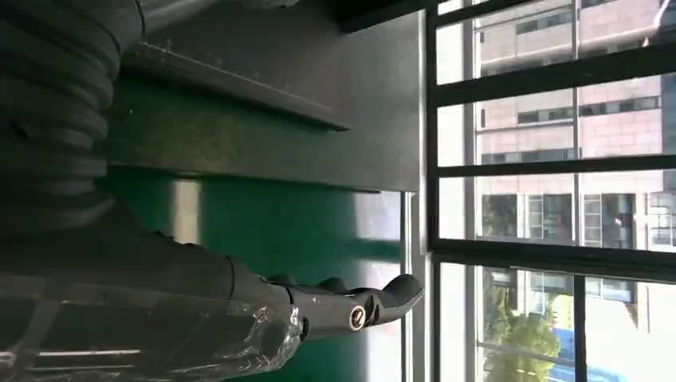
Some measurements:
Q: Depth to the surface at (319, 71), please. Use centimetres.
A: 45.9 centimetres
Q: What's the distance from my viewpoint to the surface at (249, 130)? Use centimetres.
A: 40.0 centimetres
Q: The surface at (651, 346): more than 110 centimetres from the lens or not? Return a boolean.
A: true
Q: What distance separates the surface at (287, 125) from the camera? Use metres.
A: 0.449 metres
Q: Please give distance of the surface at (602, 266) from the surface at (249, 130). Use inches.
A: 89.5 inches
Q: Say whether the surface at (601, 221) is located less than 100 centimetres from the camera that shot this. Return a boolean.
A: false
